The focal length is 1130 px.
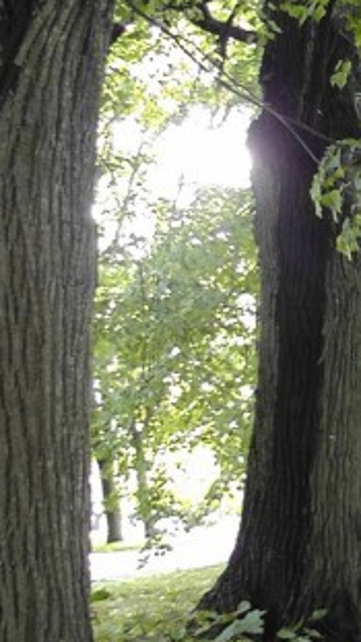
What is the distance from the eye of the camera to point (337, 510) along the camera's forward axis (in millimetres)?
7946

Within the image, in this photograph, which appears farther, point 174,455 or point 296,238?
point 174,455

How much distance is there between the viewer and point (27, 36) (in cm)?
419

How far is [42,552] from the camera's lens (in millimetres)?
4240

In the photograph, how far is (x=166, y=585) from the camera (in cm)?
1378

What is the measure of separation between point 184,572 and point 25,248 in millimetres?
12203

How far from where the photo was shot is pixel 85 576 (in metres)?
4.40

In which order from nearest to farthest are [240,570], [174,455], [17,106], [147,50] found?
[17,106] < [240,570] < [147,50] < [174,455]

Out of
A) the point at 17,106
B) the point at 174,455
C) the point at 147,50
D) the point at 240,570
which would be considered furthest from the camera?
the point at 174,455

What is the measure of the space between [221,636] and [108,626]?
2.00 meters

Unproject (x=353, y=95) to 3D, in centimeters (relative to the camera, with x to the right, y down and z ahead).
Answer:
(127, -165, 819)

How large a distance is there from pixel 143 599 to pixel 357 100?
6.04 m

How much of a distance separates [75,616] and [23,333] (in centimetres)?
111

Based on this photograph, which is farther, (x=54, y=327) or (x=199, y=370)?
(x=199, y=370)

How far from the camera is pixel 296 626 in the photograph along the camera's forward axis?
300 inches

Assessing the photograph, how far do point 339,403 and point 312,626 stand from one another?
5.11ft

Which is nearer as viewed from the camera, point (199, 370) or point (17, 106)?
point (17, 106)

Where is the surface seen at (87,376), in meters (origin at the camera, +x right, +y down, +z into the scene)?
(-0.37, 0.22, 4.50)

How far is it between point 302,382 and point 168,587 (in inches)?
240

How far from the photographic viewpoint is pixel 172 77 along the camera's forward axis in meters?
11.5

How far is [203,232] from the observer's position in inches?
487

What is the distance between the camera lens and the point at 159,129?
12.9 meters

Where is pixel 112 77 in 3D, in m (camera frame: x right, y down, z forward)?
(-0.59, -2.12, 9.86)
